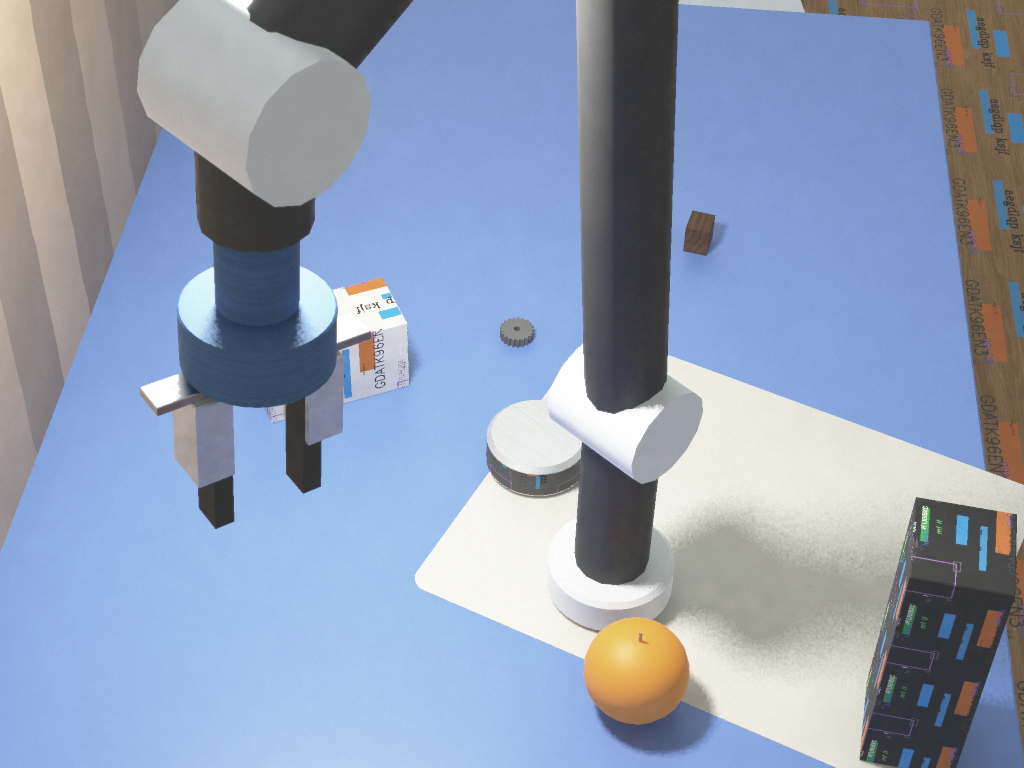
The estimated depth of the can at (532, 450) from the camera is 1.48 meters.
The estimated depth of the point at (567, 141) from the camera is 1.84 meters.
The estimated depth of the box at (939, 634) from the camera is 1.20 meters.
